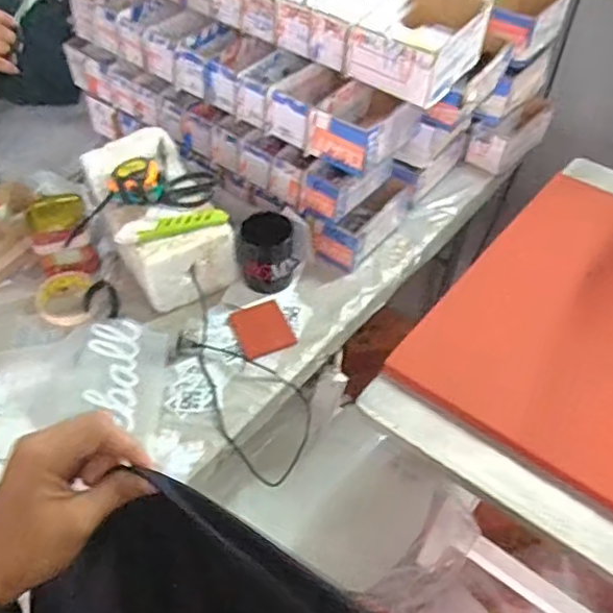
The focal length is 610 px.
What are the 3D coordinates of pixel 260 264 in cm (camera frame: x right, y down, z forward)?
(-7.1, -6.0, 92.9)

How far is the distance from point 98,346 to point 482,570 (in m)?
0.989

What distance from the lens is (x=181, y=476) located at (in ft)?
2.477

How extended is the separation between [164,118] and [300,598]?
0.895 meters

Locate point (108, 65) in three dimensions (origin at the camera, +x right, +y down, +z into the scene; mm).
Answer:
(-345, -414, 1097)

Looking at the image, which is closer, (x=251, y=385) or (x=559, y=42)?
(x=251, y=385)

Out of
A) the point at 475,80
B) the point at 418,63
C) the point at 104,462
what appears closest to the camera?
the point at 104,462

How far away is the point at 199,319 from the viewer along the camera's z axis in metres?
0.916

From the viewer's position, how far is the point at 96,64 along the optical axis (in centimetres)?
111.3

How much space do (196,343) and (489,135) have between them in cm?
66.6

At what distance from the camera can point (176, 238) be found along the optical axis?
88.1cm

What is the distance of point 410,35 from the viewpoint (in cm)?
94.0

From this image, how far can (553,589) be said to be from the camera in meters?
1.310

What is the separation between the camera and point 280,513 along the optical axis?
0.995 m

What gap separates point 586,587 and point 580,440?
2.863 ft

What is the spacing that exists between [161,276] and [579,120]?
0.813 meters

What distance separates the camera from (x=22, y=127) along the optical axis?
1336 mm

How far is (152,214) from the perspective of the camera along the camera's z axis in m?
0.925

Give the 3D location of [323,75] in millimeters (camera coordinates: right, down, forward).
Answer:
(24, -347, 976)

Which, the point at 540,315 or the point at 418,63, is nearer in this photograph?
the point at 540,315

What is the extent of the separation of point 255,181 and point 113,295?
0.292m

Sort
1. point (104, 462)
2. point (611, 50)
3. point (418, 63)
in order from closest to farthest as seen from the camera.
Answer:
point (104, 462)
point (418, 63)
point (611, 50)
